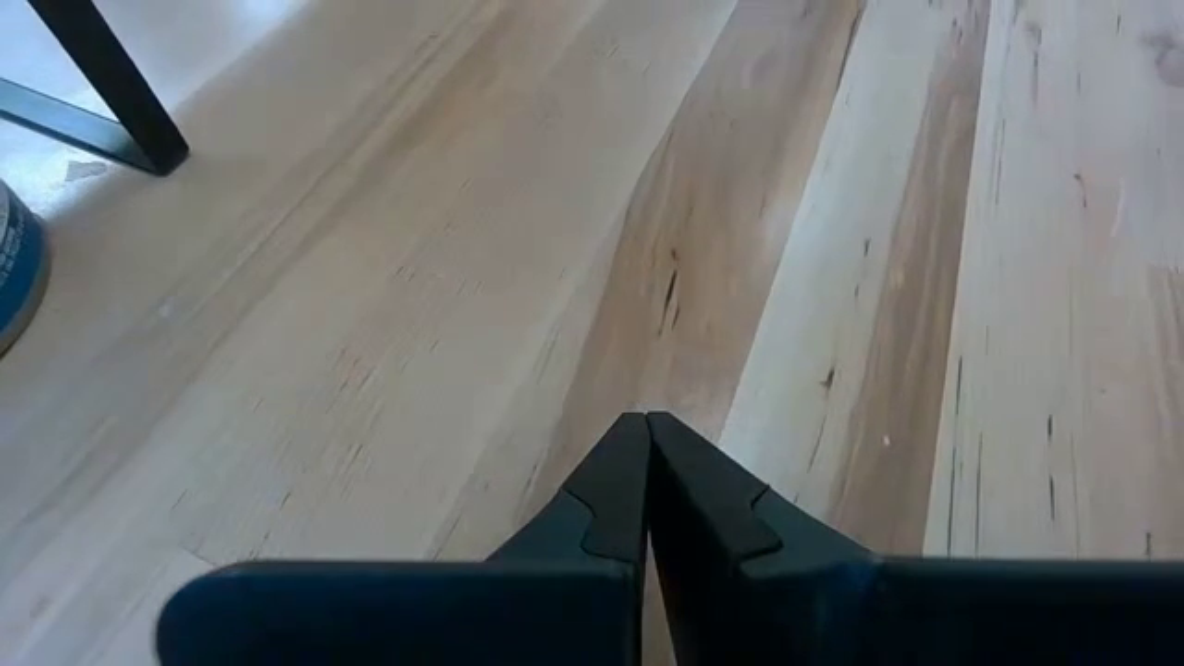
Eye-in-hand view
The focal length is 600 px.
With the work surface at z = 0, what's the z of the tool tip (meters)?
0.017

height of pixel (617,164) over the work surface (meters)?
0.000

